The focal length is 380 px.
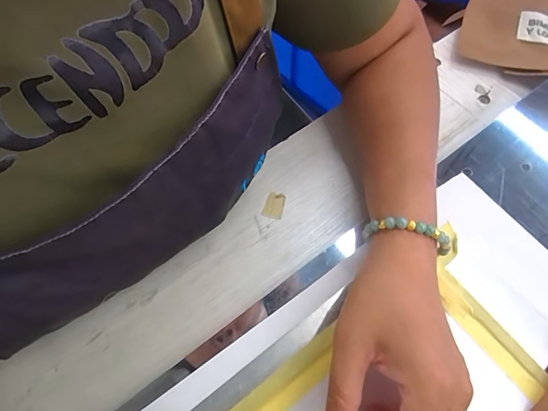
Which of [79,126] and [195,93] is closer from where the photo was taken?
[79,126]

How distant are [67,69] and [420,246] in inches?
8.89

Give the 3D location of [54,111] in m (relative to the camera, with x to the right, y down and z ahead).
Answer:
(-0.113, -0.048, 0.195)

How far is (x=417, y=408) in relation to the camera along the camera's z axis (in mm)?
193

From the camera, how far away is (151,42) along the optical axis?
0.205 m

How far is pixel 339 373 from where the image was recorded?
8.58 inches

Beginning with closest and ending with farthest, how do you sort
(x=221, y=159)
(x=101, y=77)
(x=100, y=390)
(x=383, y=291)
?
(x=101, y=77)
(x=383, y=291)
(x=221, y=159)
(x=100, y=390)

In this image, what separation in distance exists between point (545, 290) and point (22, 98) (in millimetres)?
369

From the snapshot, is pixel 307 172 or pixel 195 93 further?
pixel 307 172

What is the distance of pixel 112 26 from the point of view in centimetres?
19.2

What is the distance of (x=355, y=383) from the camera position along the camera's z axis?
0.213 metres

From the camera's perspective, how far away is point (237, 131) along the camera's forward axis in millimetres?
251

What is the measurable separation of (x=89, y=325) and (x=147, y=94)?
19.2 cm

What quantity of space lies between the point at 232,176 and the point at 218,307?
10.8 centimetres

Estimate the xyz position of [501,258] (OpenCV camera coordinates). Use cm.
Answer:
(18.7, 4.3, 31.0)

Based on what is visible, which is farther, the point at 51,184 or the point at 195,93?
the point at 195,93

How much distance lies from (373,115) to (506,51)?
0.234 m

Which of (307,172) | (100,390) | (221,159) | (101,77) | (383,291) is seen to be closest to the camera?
(101,77)

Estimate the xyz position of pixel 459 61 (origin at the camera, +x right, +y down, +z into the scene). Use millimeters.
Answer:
(210, -164, 429)

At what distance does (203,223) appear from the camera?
283 mm

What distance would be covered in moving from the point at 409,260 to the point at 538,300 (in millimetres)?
135

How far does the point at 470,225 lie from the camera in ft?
1.071

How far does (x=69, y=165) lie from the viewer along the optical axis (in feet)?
0.690
